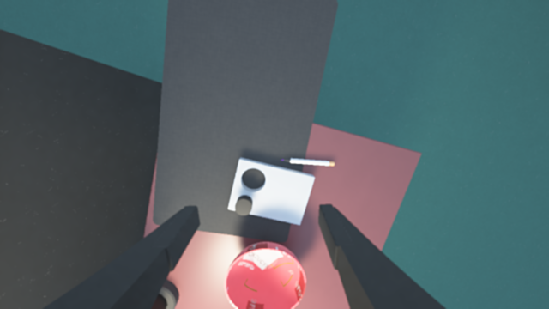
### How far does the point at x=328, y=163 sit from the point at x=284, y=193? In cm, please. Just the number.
10.7

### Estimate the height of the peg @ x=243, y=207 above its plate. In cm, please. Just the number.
2.1

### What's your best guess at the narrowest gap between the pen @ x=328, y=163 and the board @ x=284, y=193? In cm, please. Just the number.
1.5

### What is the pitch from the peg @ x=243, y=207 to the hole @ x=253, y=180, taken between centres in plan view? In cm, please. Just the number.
5.0

